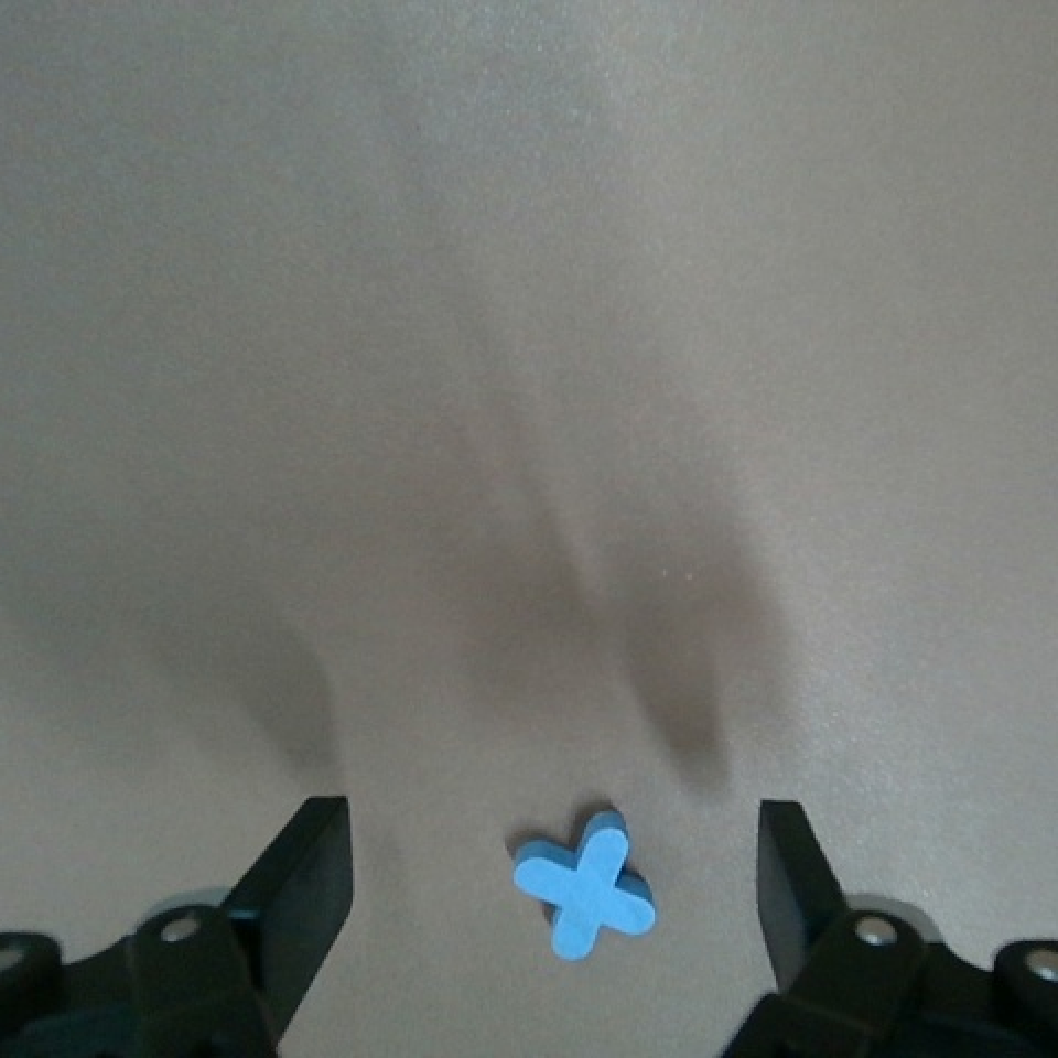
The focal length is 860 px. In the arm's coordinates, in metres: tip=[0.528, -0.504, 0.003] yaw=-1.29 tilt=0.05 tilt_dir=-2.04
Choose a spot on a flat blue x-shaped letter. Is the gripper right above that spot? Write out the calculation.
Flat blue x-shaped letter: at (587, 884)
Spot straight below the gripper: (553, 853)
Gap right in the image ≈ 0.007 m
Gap up in the image ≈ -0.006 m
Image right, in the arm's axes = (cos(yaw), sin(yaw)) = (cos(-1.29), sin(-1.29)) = (0.277, -0.961)
Image up, in the arm's axes = (-sin(yaw), cos(yaw)) = (0.961, 0.277)
Move = gap right · image right + gap up · image up = 0.007 · (0.277, -0.961) + (-0.006) · (0.961, 0.277) = (-0.004, -0.008) m
New position = tip + move = (0.528, -0.504) + (-0.004, -0.008) = (0.524, -0.512) m
Length of the move = √((-0.004)² + (-0.008)²) = 0.009 m
Lined up (within 0.02 m)? 0.009 < 0.02, so yes
